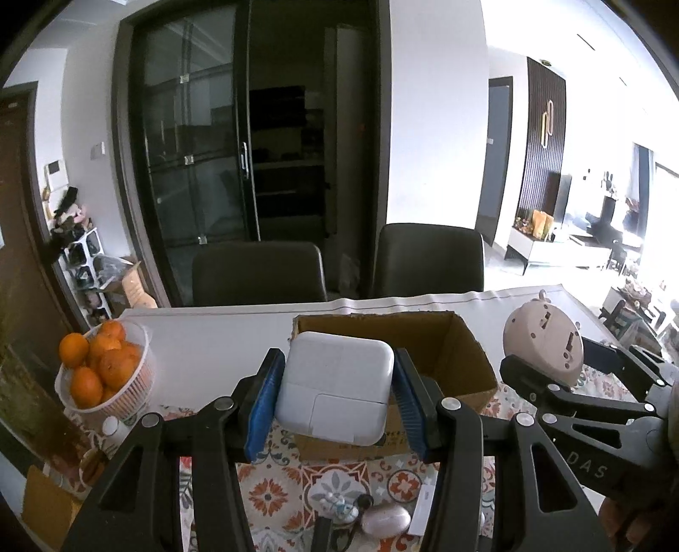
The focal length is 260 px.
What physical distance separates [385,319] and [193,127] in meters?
1.469

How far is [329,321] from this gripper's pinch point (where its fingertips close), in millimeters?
218

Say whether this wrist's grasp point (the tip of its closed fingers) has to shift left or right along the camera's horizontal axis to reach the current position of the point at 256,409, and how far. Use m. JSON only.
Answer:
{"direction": "left", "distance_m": 0.025}

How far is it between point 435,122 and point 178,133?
1419mm

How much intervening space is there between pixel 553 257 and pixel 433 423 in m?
3.091

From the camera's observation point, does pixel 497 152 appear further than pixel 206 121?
Yes

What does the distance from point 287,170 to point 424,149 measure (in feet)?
6.183

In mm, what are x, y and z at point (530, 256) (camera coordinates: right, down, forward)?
(1925, -325, 2059)

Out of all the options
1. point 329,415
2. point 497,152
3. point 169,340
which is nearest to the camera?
point 329,415

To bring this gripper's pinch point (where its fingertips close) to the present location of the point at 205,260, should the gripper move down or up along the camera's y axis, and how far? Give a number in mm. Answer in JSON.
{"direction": "up", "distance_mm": 111}

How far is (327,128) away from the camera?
4.263 ft

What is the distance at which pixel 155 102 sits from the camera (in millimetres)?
931

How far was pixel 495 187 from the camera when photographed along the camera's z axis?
9.481 ft

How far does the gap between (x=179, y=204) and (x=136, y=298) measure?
68.7cm

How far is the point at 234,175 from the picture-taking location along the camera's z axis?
4.191ft

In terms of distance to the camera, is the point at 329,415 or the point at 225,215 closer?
the point at 329,415

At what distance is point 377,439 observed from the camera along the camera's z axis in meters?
0.084

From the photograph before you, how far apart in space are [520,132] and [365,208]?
6.832ft

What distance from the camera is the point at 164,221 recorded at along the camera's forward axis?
136.5 cm

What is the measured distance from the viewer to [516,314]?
0.472ft

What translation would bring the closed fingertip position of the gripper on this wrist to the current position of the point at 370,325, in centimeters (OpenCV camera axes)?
(4.7, 1.5, 22.2)

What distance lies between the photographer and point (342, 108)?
48.47 inches

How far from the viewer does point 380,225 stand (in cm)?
140.5

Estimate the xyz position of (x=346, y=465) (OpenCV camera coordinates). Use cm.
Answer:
(1.3, 24.8, 30.6)

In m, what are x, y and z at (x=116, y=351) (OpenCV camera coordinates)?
(-0.377, 0.107, 0.319)

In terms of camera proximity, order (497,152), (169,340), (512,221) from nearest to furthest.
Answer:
(169,340), (512,221), (497,152)

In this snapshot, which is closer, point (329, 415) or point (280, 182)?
point (329, 415)
